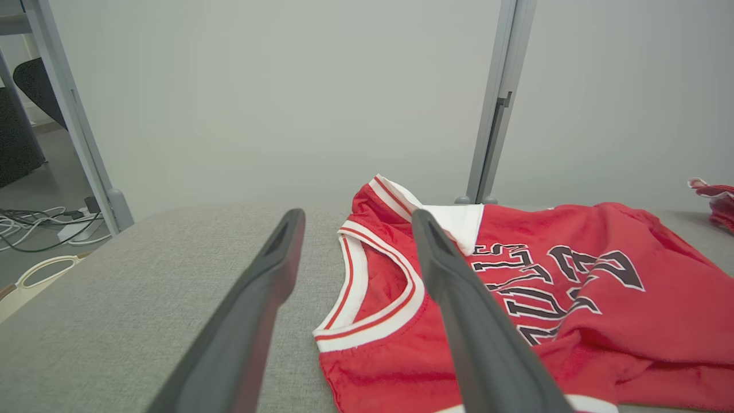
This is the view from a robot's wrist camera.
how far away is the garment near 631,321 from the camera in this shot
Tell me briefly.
Around 7.9 inches.
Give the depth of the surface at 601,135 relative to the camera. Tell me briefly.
Somewhere near 25.5 inches.
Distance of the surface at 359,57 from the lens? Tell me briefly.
Estimated at 23.1 inches.
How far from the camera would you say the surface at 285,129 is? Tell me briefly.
Somewhere near 25.9 inches.
